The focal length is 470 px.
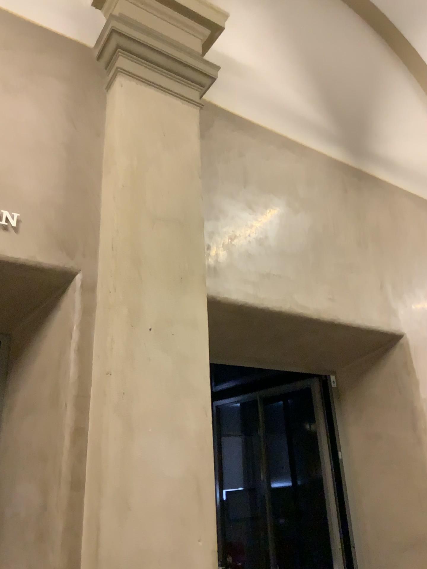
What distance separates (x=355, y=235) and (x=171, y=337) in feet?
6.93

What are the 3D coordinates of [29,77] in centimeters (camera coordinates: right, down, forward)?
(-99, -109, 255)

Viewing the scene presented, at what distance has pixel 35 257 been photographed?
2.21 metres

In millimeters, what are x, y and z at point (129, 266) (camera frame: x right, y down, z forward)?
(-399, -56, 2250)

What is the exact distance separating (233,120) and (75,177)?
1418 mm

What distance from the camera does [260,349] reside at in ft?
11.0

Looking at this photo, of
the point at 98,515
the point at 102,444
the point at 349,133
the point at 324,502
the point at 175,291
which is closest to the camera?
the point at 98,515

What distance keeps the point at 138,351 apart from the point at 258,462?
3.07 metres

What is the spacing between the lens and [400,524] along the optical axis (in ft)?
10.8

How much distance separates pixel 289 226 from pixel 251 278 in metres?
0.61

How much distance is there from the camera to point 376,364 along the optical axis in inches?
145

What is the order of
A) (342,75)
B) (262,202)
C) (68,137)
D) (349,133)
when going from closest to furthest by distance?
(68,137) < (262,202) < (349,133) < (342,75)

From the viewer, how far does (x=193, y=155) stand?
2.79 metres

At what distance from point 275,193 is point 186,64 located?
1058mm

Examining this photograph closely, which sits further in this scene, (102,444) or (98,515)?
(102,444)

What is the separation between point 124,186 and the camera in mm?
2408

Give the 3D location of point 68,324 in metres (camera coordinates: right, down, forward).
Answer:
(-0.69, 0.22, 2.27)

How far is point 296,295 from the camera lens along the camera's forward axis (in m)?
3.14

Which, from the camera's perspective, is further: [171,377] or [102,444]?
[171,377]

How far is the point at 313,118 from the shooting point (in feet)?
13.3

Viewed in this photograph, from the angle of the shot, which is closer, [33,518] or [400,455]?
[33,518]

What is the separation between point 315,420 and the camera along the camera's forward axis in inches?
150

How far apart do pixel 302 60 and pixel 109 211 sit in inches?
115
